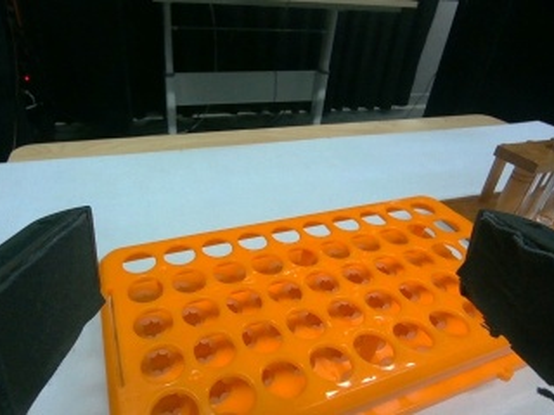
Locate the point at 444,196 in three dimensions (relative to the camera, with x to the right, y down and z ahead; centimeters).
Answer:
(17.4, -1.2, 41.0)

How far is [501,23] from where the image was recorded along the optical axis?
1293 mm

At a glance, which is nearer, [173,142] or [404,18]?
[173,142]

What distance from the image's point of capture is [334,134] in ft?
1.945

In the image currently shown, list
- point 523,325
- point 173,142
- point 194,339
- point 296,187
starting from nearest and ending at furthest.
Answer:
point 523,325 → point 194,339 → point 296,187 → point 173,142

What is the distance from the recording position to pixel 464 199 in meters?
0.374

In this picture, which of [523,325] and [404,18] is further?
[404,18]

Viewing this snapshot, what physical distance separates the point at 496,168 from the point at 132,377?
33.8 cm

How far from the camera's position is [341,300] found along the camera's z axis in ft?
0.649

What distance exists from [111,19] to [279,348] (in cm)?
161.5

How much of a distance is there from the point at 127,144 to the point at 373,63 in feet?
7.752

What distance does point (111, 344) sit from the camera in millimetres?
160

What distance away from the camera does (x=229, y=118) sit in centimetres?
231.4

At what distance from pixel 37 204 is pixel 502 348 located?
0.356m

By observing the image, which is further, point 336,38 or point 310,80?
point 336,38

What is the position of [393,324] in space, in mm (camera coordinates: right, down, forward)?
(56, 57, 187)

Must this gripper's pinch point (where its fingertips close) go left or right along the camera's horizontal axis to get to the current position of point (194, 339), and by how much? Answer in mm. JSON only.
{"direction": "left", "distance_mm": 37}

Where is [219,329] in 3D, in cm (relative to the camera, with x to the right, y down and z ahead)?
(-2.7, 5.6, 17.2)

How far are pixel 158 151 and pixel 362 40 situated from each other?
226.9 centimetres

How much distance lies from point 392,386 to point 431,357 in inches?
0.99

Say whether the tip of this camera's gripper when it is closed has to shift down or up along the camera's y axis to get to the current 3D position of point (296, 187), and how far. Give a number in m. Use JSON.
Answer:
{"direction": "up", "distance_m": 0.028}

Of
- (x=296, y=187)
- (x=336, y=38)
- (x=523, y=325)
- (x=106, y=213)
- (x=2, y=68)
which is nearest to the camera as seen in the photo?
(x=523, y=325)

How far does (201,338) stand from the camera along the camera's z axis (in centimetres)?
16.8

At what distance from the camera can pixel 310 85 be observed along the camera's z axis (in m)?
1.958

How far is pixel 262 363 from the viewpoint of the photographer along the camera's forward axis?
6.26 inches

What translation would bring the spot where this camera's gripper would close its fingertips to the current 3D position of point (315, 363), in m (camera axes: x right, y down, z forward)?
(0.018, 0.064, 0.059)

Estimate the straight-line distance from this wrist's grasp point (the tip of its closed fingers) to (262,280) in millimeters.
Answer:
94
